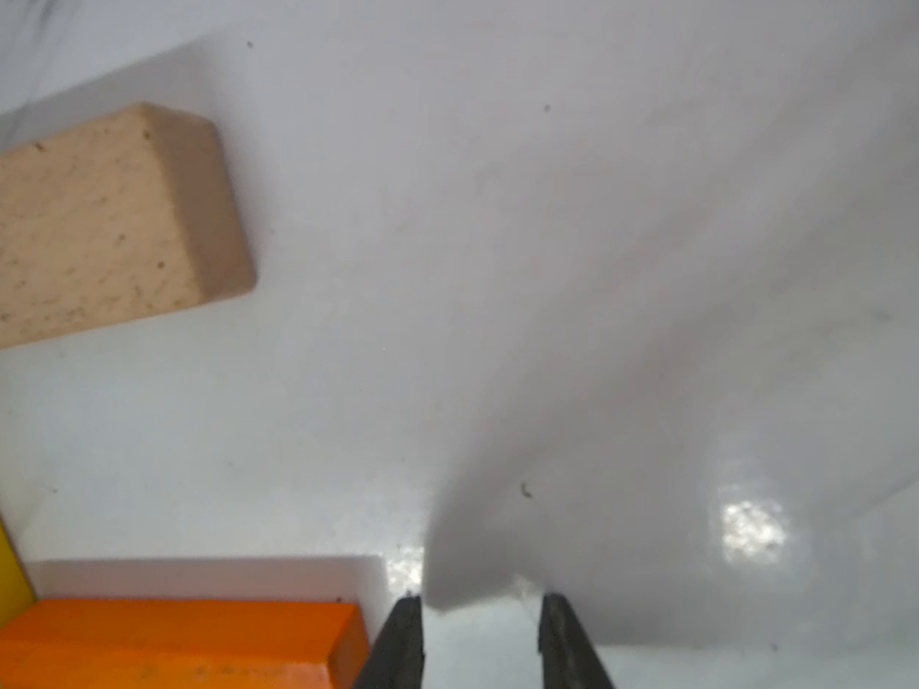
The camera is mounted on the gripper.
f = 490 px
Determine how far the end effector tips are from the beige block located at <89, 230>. 93 millimeters
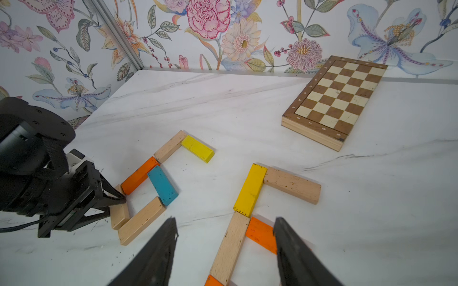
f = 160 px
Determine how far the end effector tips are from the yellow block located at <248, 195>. 200 millimeters
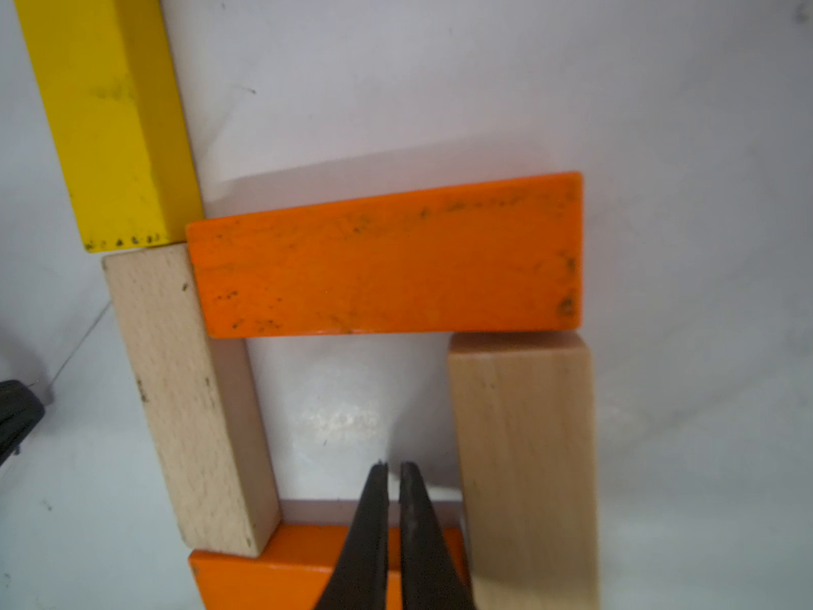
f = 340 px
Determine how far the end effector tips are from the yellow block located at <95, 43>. 126 millimeters
